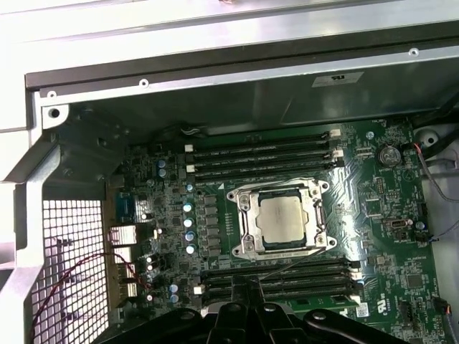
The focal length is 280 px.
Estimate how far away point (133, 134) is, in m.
0.258
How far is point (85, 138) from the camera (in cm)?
19.0
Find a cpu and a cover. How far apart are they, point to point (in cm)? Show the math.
Cpu: at (281, 221), depth: about 27.5 cm
Cover: at (280, 188), depth: about 28.2 cm
Difference in the image plane: about 3.2 cm
Depth difference = 28.2 - 27.5 = 0.7 cm
Total distance = sqrt(difference in the image plane^2 + depth difference^2) = sqrt(3.2^2 + 0.7^2) = 3.3 cm
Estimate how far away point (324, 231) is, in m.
0.277
